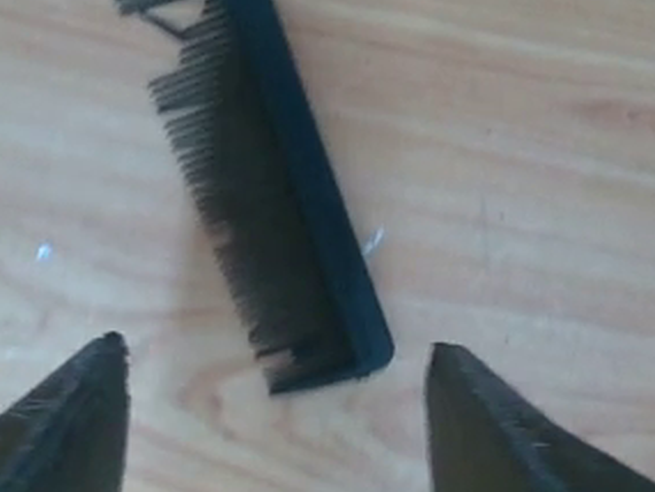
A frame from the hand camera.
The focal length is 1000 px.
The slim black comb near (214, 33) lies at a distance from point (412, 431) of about 8.8 cm.
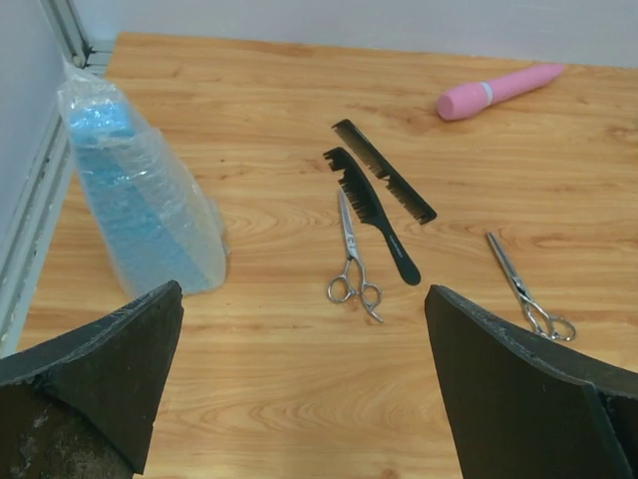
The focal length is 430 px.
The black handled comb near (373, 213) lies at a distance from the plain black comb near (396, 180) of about 6.0 cm.
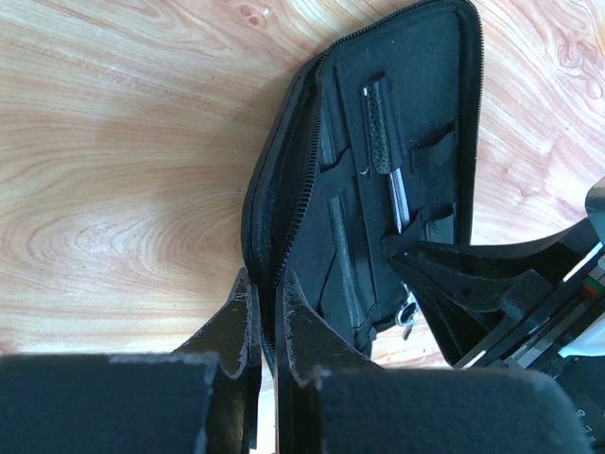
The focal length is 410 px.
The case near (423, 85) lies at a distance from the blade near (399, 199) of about 6.6 cm.
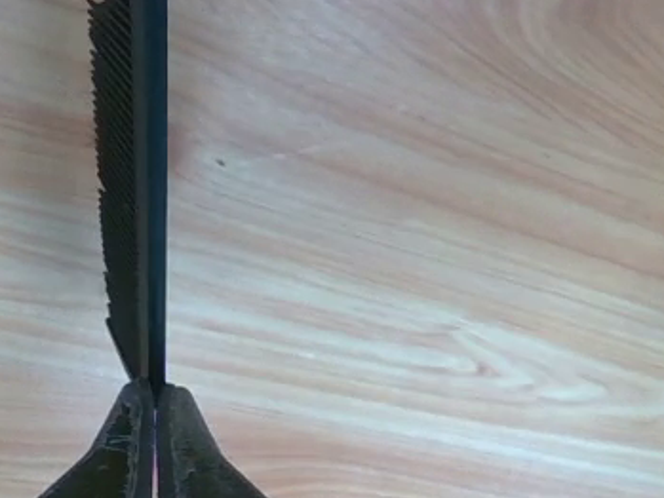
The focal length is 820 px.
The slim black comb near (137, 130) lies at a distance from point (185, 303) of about 4.5 cm.
